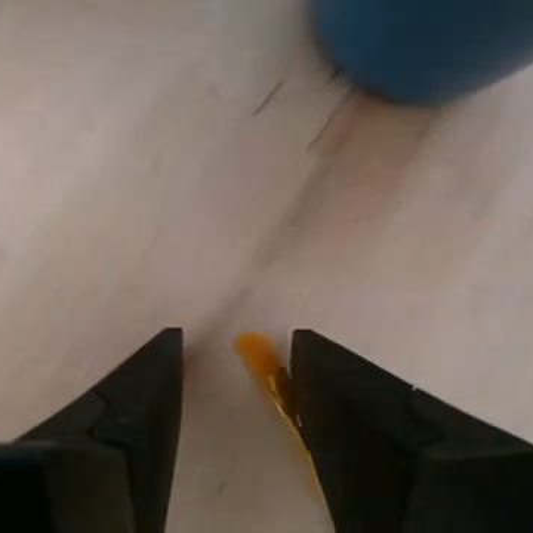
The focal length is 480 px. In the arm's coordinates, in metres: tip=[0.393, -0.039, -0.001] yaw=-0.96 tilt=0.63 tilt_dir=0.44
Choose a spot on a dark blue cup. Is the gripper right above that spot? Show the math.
Dark blue cup: at (421, 51)
Spot straight below the gripper: (235, 356)
Offset right in the picture ≈ 0.037 m
Offset up in the picture ≈ 0.065 m
Picture right, in the arm's axes = (cos(yaw), sin(yaw)) = (cos(-0.96), sin(-0.96)) = (0.574, -0.819)
Picture up, in the arm's axes = (-sin(yaw), cos(yaw)) = (0.819, 0.574)
Move = offset right × picture right + offset up × picture up = 0.037 × (0.574, -0.819) + 0.065 × (0.819, 0.574) = (0.074, 0.007) m
New position = tip + move = (0.393, -0.039) + (0.074, 0.007) = (0.467, -0.032) m
Distance to move = √(0.074² + 0.007²) = 0.074 m
Lined up (within 0.02 m)? 0.074 ≥ 0.02, so no
